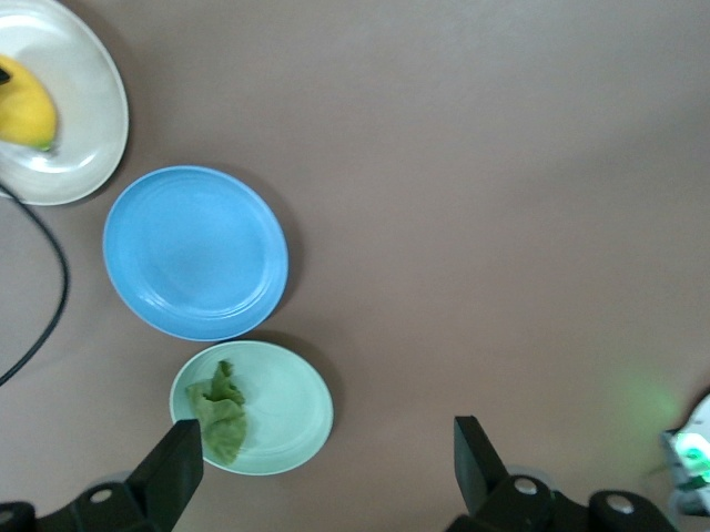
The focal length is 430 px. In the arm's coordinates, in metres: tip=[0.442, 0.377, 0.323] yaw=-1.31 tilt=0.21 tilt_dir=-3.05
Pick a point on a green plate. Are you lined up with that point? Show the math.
Green plate: pixel (290, 403)
Where the gripper would land: (355, 227)
Gap right in the picture ≈ -0.085 m
Gap up in the picture ≈ -0.225 m
Picture right, in the arm's axes = (cos(yaw), sin(yaw)) = (cos(-1.31), sin(-1.31)) = (0.258, -0.966)
Picture up, in the arm's axes = (-sin(yaw), cos(yaw)) = (0.966, 0.258)
Move = gap right * picture right + gap up * picture up = -0.085 * (0.258, -0.966) + (-0.225) * (0.966, 0.258) = (-0.239, 0.024) m
Goal = tip + move = (0.442, 0.377) + (-0.239, 0.024) = (0.203, 0.401) m
Distance to move = sqrt((-0.239)^2 + 0.024^2) = 0.240 m
Lined up (within 0.02 m)? 0.240 >= 0.02, so no
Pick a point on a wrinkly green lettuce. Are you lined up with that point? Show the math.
Wrinkly green lettuce: pixel (215, 399)
Where the gripper would land: (355, 227)
Gap right in the picture ≈ -0.174 m
Gap up in the picture ≈ -0.211 m
Picture right, in the arm's axes = (cos(yaw), sin(yaw)) = (cos(-1.31), sin(-1.31)) = (0.258, -0.966)
Picture up, in the arm's axes = (-sin(yaw), cos(yaw)) = (0.966, 0.258)
Move = gap right * picture right + gap up * picture up = -0.174 * (0.258, -0.966) + (-0.211) * (0.966, 0.258) = (-0.249, 0.114) m
Goal = tip + move = (0.442, 0.377) + (-0.249, 0.114) = (0.193, 0.491) m
Distance to move = sqrt((-0.249)^2 + 0.114^2) = 0.274 m
Lined up (within 0.02 m)? 0.274 >= 0.02, so no
